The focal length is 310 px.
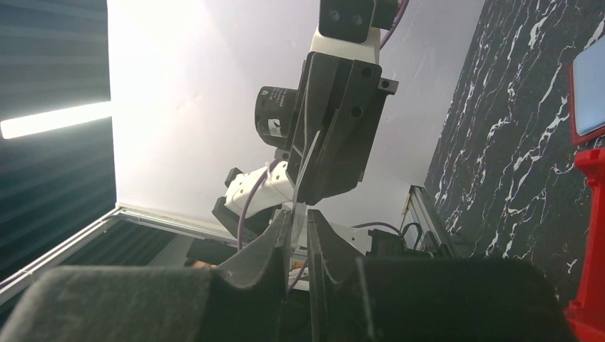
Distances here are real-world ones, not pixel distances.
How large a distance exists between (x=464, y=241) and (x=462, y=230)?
2.3 centimetres

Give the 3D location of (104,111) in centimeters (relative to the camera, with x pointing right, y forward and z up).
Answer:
(-171.2, 264.2, 54.1)

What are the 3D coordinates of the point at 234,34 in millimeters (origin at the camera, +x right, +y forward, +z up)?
(-178, 797, 362)

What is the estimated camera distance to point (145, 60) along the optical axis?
2.790ft

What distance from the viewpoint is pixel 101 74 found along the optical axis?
2.71 meters

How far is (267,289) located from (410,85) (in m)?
0.81

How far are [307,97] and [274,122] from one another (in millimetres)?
116

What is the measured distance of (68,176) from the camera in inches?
99.50

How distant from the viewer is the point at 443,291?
3.2 cm

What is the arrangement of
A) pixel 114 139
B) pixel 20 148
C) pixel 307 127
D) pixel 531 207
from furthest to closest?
pixel 20 148 → pixel 114 139 → pixel 531 207 → pixel 307 127

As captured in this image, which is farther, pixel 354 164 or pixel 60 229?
pixel 60 229

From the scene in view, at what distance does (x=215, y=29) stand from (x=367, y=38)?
26.46 inches

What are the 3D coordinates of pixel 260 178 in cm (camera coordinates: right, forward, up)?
(-6.4, 46.4, -0.6)

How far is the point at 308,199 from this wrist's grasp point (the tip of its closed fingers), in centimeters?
5.1

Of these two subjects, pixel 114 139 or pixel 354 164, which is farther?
pixel 114 139

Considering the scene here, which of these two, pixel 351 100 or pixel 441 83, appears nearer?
pixel 351 100

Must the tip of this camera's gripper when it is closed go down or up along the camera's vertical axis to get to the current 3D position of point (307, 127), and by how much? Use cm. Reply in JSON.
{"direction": "up", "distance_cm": 5.2}

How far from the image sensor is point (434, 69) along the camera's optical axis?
760 mm

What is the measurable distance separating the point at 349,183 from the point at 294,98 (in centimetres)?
12.8

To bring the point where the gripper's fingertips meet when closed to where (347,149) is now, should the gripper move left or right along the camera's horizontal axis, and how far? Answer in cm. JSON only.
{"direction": "right", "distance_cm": 3.7}

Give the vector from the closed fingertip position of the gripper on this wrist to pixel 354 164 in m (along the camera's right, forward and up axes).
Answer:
(0.044, 0.104, 0.027)

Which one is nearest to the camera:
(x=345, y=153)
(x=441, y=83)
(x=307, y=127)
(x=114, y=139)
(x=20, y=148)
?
(x=307, y=127)

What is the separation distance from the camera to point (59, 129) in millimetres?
2403

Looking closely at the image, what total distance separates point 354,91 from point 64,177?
302.5cm

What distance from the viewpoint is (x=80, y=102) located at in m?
2.55

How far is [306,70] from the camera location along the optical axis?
0.25 metres

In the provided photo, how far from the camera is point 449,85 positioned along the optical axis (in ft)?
2.51
